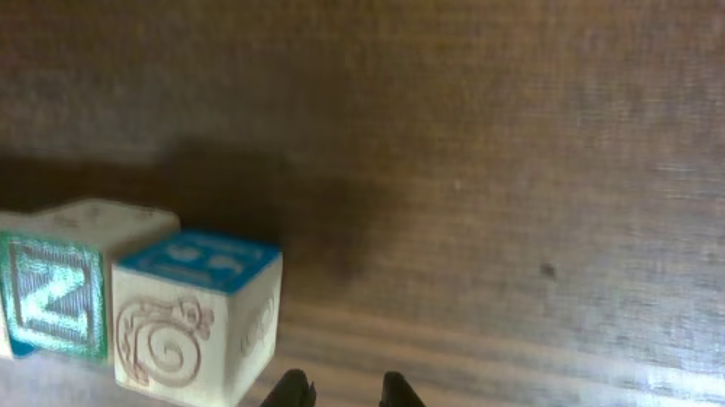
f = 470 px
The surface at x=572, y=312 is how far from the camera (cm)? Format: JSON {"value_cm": 11.0}
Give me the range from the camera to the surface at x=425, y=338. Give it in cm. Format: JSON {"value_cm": 12.0}
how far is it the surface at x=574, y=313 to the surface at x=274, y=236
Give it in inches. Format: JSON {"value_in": 3.0}
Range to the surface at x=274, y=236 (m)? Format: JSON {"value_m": 0.122}
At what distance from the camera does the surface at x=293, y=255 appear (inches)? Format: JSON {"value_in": 4.8}
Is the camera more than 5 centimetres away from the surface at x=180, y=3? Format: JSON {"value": true}
